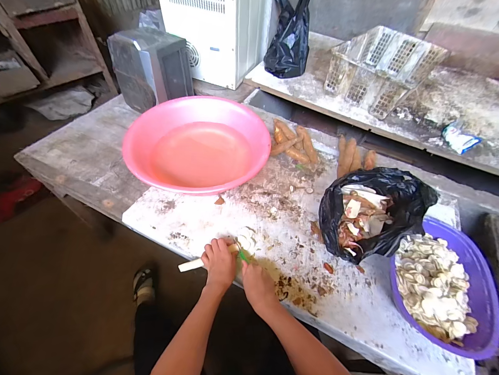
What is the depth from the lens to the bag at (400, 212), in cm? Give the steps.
Opposite edges: (319, 203), (437, 202)
Actual size parallel to the image plane ≈ 31.5 cm
Size in pixels = √((437 − 319)² + (203 − 202)²) = 118 px
Focal length ≈ 220 px
Depth = focal length × actual size / size in pixels = 220 × 31.5 / 118 = 58.7 cm
